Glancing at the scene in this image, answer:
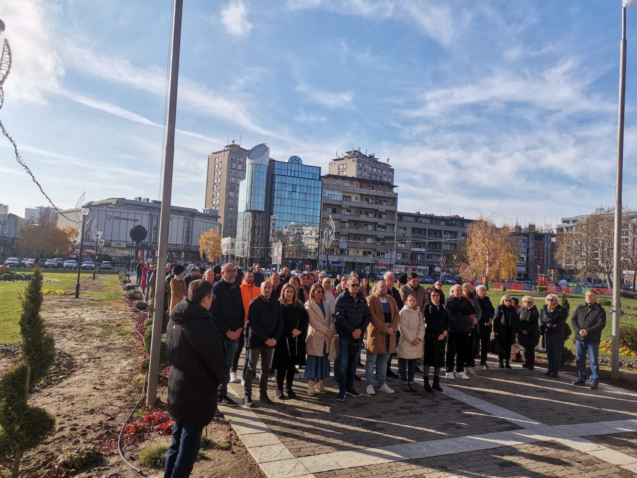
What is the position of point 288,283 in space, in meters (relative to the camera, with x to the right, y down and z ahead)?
(-0.55, 0.81, 7.36)

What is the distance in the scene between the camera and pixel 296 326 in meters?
7.05

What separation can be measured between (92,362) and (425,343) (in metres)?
7.38

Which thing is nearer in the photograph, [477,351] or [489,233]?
[477,351]

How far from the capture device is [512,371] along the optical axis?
9711 millimetres

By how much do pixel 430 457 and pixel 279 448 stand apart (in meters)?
1.81

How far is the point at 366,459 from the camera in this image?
15.5 ft

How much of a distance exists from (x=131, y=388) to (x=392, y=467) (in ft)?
16.9

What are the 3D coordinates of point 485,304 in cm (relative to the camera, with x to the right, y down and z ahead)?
(401, 156, 979)

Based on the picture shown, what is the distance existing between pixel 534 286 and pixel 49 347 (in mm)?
64618

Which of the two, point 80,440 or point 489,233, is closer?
point 80,440

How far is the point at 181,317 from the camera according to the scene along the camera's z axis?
3.74m

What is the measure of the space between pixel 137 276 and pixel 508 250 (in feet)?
143

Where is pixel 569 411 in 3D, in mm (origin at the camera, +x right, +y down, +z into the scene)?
(4207, 2893, 6848)

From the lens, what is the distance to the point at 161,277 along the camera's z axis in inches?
253

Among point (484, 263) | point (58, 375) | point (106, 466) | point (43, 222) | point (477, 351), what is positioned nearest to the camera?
point (106, 466)

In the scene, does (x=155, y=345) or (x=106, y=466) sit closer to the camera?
(x=106, y=466)

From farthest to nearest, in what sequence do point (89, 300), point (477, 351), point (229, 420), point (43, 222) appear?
point (43, 222) > point (89, 300) > point (477, 351) > point (229, 420)

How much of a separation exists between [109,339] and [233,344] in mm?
6827

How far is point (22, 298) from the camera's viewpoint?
14.6 ft

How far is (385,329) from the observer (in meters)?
7.41

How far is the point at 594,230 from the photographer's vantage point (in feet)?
128

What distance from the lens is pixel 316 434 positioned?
541 cm
